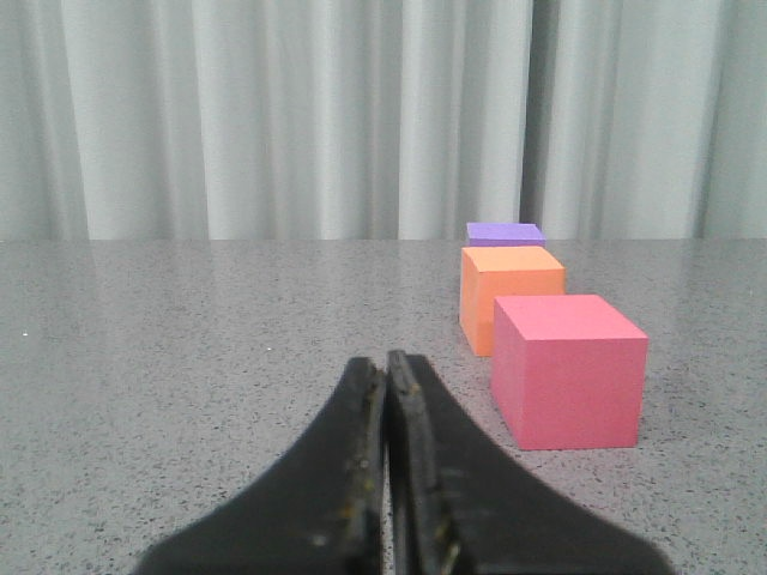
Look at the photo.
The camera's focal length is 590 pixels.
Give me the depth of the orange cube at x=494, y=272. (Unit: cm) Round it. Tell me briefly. I'd say 38 centimeters.
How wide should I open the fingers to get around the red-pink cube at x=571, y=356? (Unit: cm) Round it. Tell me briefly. 8 centimeters or so.
